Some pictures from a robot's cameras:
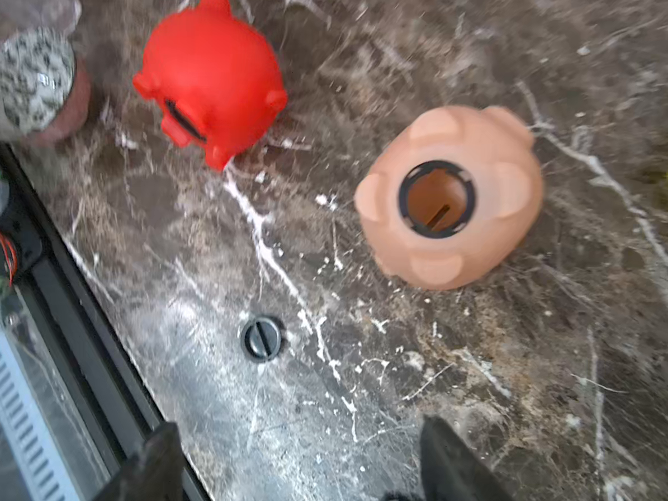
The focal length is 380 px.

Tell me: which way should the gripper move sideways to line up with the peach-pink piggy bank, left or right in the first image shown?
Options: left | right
right
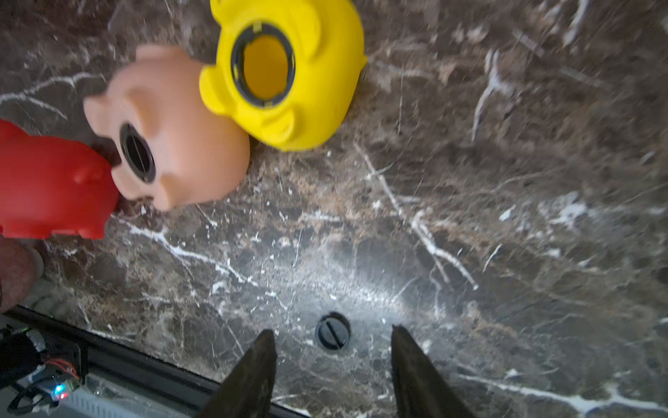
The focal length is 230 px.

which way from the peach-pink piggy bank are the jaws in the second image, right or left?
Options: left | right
right
